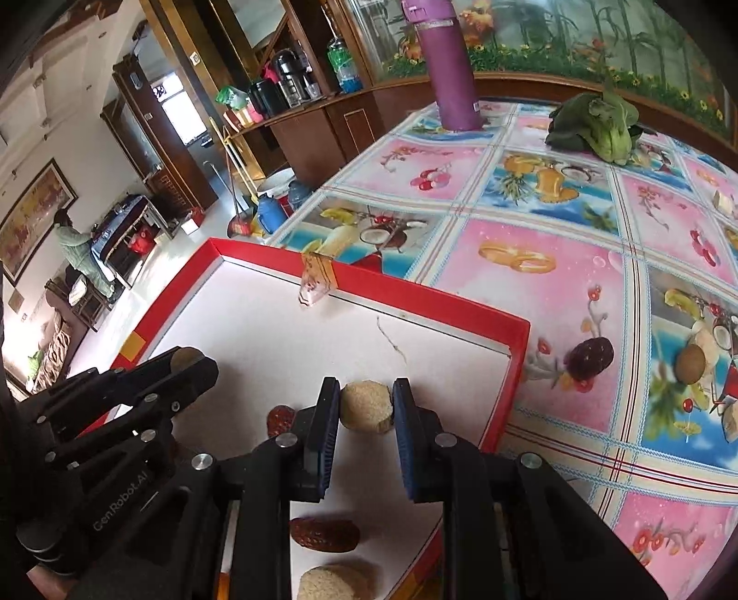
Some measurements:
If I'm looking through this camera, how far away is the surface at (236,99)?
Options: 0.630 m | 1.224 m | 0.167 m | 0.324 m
1.224 m
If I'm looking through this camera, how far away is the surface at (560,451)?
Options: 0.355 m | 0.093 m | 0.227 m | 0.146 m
0.093 m
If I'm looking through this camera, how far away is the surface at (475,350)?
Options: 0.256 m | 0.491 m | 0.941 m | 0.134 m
0.134 m
